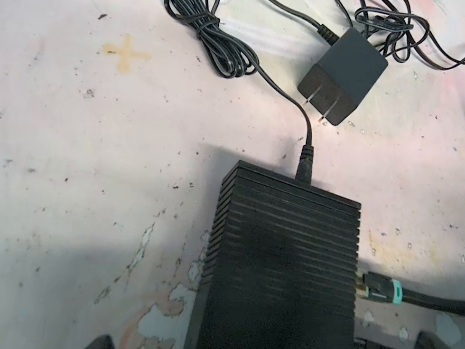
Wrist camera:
1. Lining up with the plug at x=336, y=85 — what's the left/right and up/down move for the gripper? Reply in plain English.
Jog 0.046 metres right and 0.041 metres up.
2. How far in the gripper's pointing direction does the plug at x=336, y=85 lie beyond the fingertips? Reply in plain English.
0.124 metres forward.
